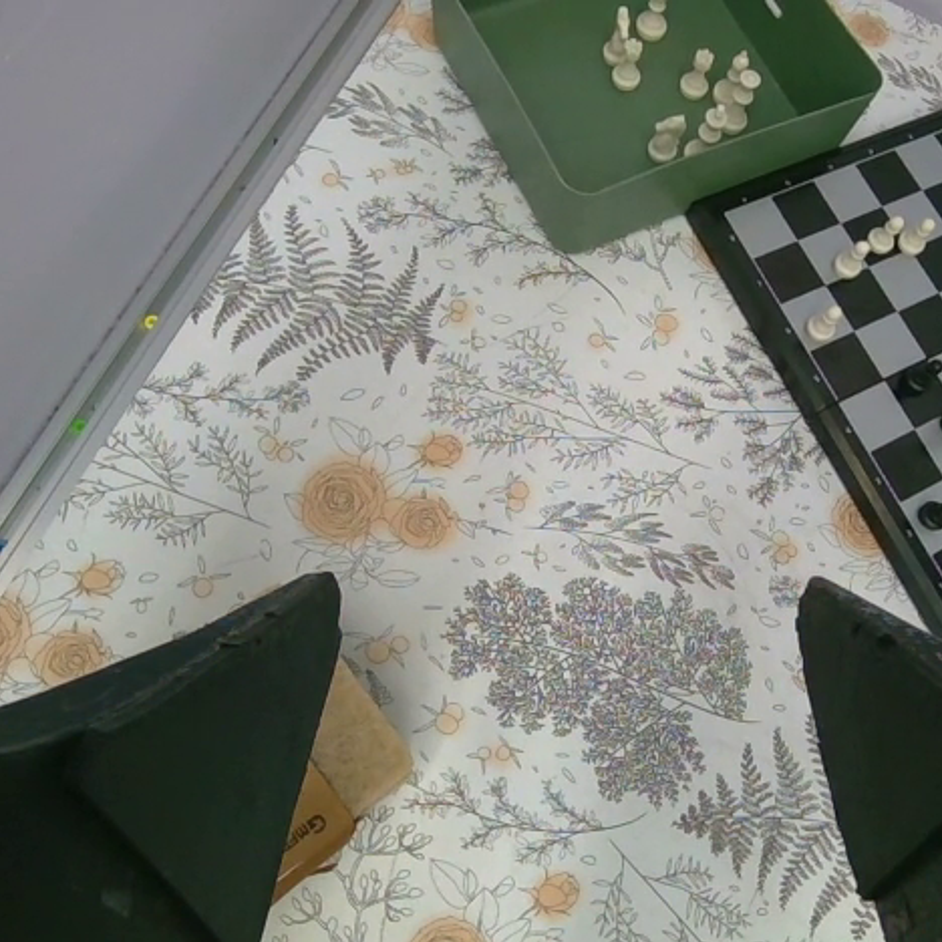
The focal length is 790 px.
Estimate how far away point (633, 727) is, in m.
0.386
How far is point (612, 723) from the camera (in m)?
0.385
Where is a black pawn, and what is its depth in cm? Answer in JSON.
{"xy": [936, 514], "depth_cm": 41.7}
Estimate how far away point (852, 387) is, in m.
0.435
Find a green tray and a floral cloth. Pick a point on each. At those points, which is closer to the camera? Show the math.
Green tray: at (568, 135), depth ≈ 47.1 cm
Floral cloth: at (564, 492), depth ≈ 41.4 cm
Comparison: 41.4 < 47.1
Closer to the camera: floral cloth
